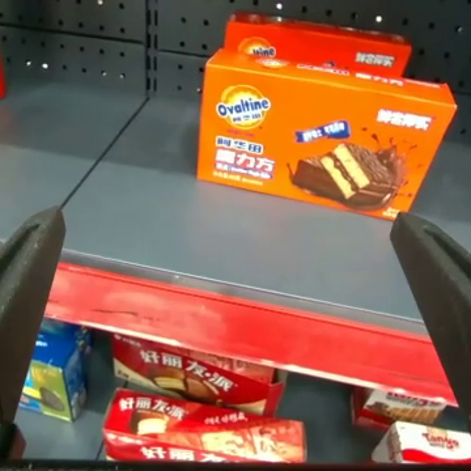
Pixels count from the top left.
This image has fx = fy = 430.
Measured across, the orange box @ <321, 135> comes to 10.2 cm.
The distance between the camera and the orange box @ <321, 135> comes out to 32.0 cm.
